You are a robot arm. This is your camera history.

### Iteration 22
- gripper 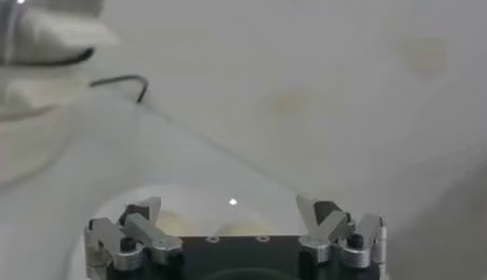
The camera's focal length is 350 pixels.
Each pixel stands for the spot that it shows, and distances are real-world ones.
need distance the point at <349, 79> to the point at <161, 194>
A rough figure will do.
roughly 36 cm
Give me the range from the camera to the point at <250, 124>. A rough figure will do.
roughly 65 cm
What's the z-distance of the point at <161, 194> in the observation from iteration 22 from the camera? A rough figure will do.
roughly 43 cm
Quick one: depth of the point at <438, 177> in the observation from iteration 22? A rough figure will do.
roughly 61 cm

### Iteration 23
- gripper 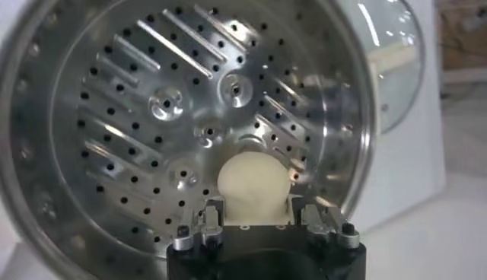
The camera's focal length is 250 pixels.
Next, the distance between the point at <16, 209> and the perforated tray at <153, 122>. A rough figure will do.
roughly 12 cm

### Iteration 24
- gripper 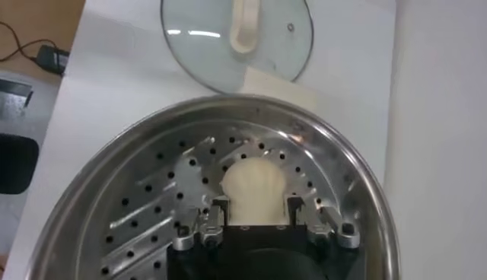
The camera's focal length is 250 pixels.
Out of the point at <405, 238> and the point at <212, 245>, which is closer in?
the point at <212, 245>
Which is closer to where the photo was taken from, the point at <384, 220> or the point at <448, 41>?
the point at <384, 220>

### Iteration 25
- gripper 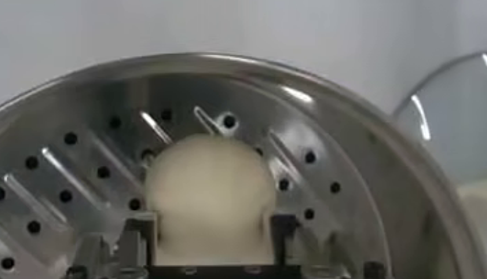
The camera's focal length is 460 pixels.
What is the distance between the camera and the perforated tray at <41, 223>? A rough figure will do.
roughly 23 cm

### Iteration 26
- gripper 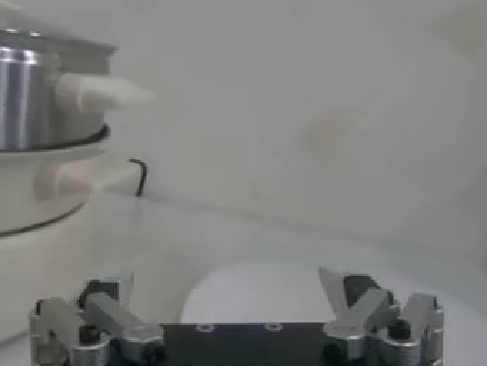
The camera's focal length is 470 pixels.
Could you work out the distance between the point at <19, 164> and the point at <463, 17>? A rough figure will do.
roughly 59 cm
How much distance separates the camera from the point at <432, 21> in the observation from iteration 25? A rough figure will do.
roughly 47 cm
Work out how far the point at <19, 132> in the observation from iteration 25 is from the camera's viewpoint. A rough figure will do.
roughly 22 cm
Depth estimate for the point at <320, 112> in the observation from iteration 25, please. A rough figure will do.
roughly 26 cm
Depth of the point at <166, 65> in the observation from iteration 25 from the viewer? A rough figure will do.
roughly 17 cm
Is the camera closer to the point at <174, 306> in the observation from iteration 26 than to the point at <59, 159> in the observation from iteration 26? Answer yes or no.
no
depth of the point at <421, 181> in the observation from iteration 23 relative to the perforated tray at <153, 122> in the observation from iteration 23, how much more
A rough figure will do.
roughly 32 cm
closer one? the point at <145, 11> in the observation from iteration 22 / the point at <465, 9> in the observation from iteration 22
the point at <465, 9> in the observation from iteration 22
